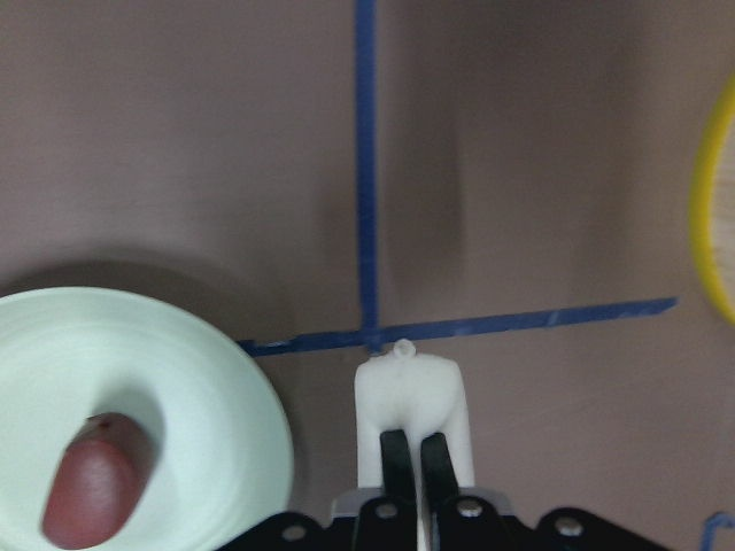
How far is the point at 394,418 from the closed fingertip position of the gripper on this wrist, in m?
0.016

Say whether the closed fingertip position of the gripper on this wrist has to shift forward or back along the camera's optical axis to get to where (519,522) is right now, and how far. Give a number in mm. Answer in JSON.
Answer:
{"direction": "back", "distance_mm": 45}

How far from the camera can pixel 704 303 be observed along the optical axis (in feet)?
1.122

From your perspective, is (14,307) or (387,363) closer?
(387,363)

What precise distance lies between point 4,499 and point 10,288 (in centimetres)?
11.9

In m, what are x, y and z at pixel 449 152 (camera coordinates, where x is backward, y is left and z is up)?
(-0.290, -0.043, 0.068)

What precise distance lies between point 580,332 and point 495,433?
84 mm

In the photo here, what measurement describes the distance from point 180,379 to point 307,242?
9.8 centimetres

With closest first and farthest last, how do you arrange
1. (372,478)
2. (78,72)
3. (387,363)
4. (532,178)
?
(372,478) → (387,363) → (78,72) → (532,178)

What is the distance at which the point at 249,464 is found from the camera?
295 mm

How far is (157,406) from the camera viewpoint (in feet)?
0.937

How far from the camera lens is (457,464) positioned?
0.159 meters

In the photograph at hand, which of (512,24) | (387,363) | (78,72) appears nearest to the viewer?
(387,363)

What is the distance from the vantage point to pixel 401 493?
0.124m

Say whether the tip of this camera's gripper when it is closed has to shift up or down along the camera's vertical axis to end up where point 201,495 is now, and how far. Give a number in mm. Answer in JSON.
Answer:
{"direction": "down", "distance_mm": 64}

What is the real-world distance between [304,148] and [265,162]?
21 millimetres

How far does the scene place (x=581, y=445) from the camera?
35.5 cm

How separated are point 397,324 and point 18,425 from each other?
211mm

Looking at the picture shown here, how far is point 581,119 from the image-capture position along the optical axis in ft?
0.975

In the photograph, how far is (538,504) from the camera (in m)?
0.361

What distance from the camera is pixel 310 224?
0.941 feet

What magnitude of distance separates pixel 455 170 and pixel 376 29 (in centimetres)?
8.3

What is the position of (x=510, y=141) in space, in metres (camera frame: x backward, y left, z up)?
(-0.294, -0.077, 0.075)

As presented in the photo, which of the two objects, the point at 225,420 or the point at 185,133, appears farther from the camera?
the point at 225,420

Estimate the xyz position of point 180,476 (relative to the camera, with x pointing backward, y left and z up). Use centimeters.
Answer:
(-29.3, 10.4, -11.0)

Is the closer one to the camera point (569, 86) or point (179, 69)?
point (179, 69)

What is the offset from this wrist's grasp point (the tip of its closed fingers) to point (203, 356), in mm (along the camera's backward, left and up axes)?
(-115, 99, 17)
